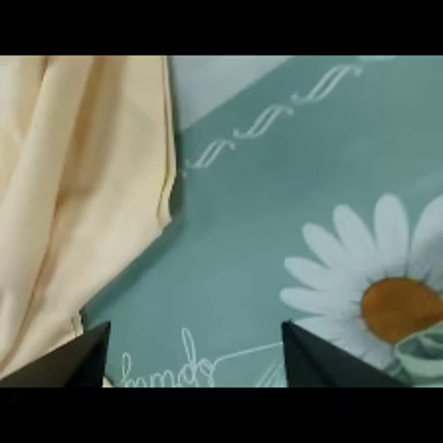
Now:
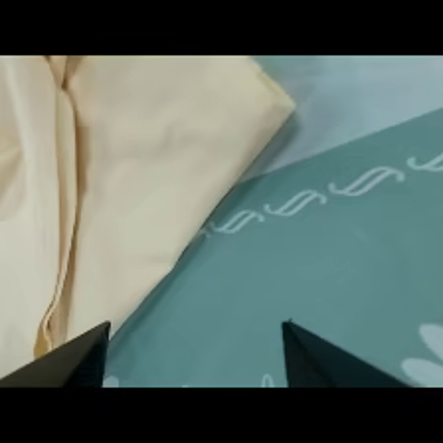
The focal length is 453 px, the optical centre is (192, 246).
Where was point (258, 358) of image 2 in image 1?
[170, 326]
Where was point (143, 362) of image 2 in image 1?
hidden
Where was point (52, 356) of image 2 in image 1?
on the gripper
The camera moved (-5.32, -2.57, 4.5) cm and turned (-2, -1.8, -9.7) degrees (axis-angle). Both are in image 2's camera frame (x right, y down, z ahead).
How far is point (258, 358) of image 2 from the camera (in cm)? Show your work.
Match in image 1: (170, 326)
Lens distortion: small
With the camera's turn undone = (170, 326) rotated by (2, 1.8, 9.7) degrees = (173, 306)
Shift in x = 173 - 258 = -85 px
Pixels from centre = 173 - 192 = -19 px
Depth = (focal length × move right - pixels from centre × move ahead) / shift = (453 × (-5.32) - (-19) × 4.5) / (-85) = (-2409.96 - (-85.5)) / (-85) = -2324.46 / (-85) = 27.3 cm
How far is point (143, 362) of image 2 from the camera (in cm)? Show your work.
Match in image 1: hidden, so can't triangulate
Depth by eye ≈ 33.3 cm
